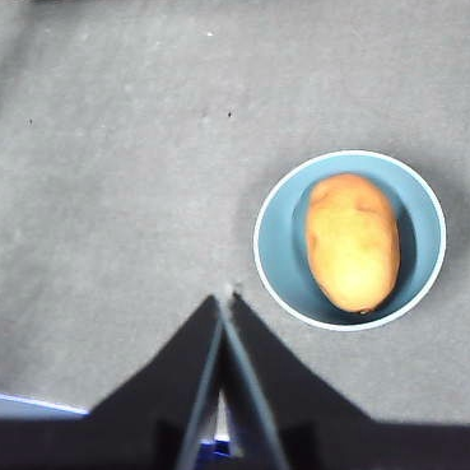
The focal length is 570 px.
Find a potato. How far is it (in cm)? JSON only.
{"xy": [352, 233], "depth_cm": 35.5}
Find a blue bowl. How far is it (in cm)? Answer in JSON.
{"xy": [282, 259], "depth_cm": 39.9}
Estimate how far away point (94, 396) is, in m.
0.442
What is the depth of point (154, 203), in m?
0.492
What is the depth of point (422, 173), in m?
0.420
